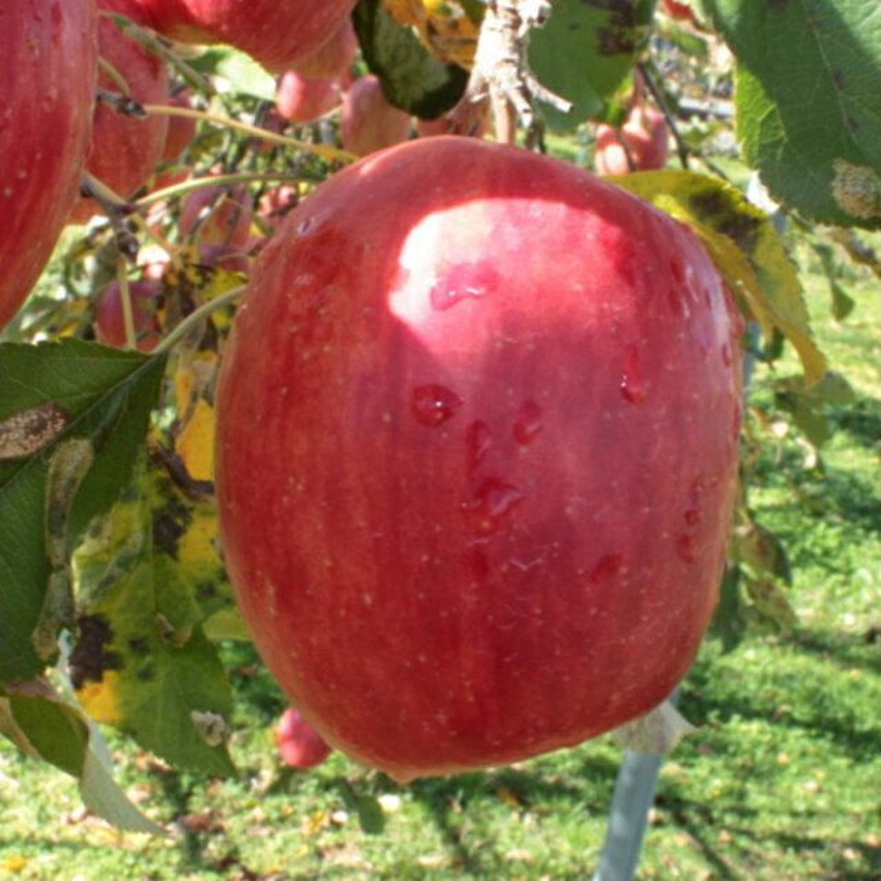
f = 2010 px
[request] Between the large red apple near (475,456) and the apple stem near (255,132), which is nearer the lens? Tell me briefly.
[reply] The large red apple, by the look of it.
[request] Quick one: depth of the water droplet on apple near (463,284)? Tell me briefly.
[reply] Roughly 26.9 centimetres from the viewpoint.
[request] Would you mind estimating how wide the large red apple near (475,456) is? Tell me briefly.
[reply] I'd put it at 6.9 centimetres.
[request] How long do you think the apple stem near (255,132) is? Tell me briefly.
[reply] close to 3.6 centimetres
